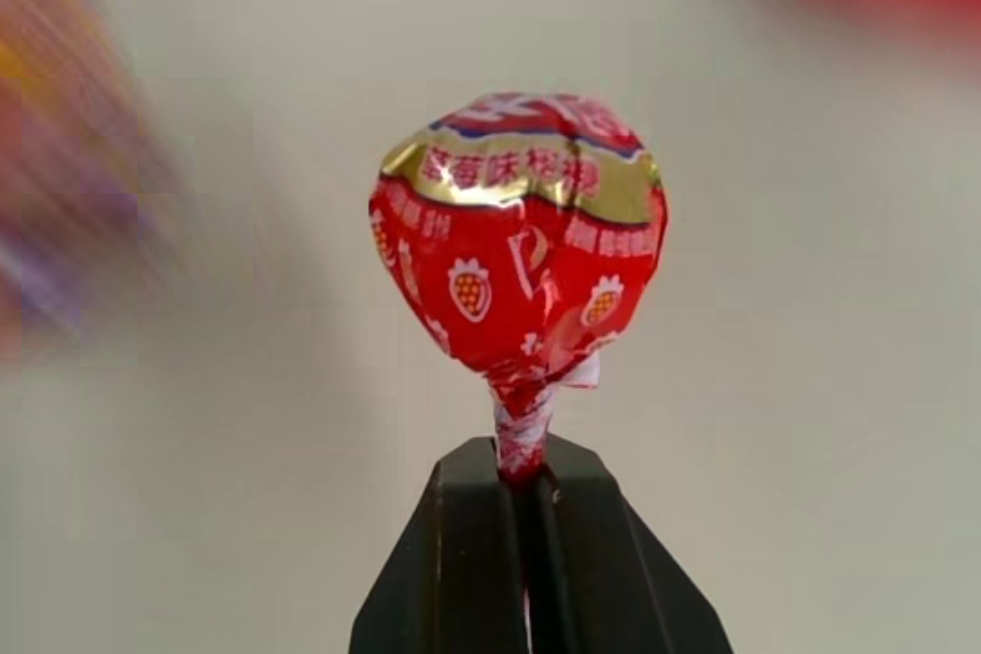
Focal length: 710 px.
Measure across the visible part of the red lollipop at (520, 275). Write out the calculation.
True size ≈ 3.0 cm
Edge pixels: (425, 330), (665, 193)
Apparent size = √((665 - 425)² + (330 - 193)²) = 276 px
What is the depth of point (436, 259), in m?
0.07
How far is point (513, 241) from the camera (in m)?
0.07
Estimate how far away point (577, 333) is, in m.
0.07
